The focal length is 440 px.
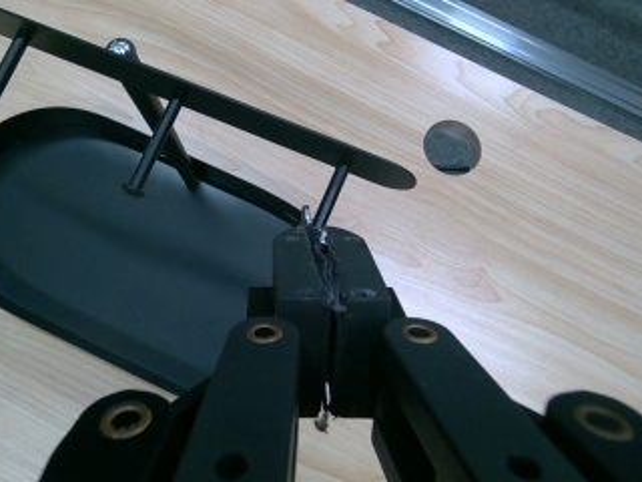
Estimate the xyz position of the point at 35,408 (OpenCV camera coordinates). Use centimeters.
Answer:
(-20.2, 11.9, 29.0)

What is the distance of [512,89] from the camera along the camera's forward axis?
0.395 meters

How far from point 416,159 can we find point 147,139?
0.215m

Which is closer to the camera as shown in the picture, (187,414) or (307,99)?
(187,414)

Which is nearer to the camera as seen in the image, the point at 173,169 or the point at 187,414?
the point at 187,414

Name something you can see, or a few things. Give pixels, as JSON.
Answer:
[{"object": "end peg", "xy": [334, 197]}, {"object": "thin silvery chain", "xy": [322, 416]}]

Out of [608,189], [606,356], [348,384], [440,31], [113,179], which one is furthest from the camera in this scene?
[440,31]

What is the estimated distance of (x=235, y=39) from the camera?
1.217 feet

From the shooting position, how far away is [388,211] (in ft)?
1.170

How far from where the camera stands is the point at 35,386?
29.2cm

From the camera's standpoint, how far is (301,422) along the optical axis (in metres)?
0.313

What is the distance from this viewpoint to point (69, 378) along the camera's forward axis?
0.974ft

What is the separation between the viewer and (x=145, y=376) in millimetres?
303

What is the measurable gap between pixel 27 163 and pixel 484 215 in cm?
36.8

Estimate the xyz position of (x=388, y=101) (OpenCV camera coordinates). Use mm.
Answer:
(56, -119, 377)

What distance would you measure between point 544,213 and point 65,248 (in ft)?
1.255

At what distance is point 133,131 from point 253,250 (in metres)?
0.127

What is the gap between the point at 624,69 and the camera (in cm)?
121.4
